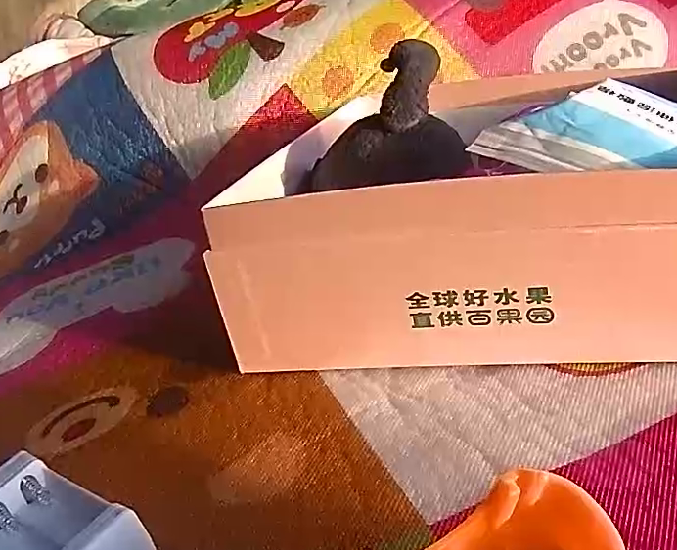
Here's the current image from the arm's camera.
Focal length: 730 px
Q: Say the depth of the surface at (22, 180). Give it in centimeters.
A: 61.9
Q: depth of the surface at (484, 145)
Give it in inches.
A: 10.1
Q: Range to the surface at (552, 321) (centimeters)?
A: 23.5
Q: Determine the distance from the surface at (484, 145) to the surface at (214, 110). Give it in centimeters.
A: 31.7
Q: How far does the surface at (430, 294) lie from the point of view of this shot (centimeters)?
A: 24.5
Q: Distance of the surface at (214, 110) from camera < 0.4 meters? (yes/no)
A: No
